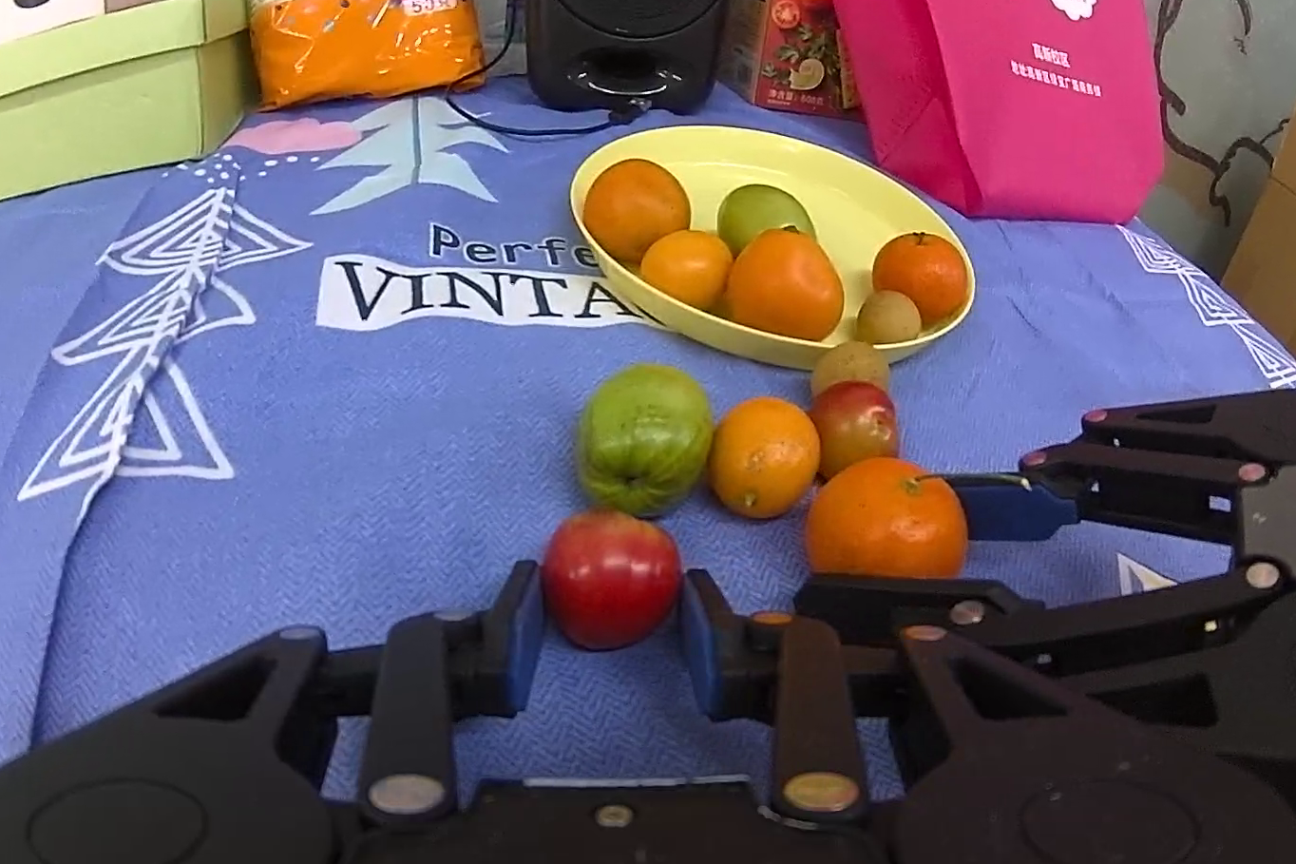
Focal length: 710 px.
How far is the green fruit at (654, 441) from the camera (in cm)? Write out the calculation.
Actual span ≈ 3.4 cm
Edges: (579, 419), (706, 457)
Apparent span = √((706 - 579)² + (457 - 419)²) = 133 px
Distance from the camera = focal length · actual span / apparent span = 710 · 3.4 / 133 = 18.2 cm
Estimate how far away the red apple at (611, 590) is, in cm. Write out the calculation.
Actual span ≈ 3.0 cm
Edges: (611, 509), (611, 648)
Apparent span = 648 - 509 = 139 px
Distance from the camera = focal length · actual span / apparent span = 710 · 3.0 / 139 = 15.3 cm
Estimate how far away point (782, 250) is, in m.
0.23
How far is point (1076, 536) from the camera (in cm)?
19.3
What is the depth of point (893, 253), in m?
0.27
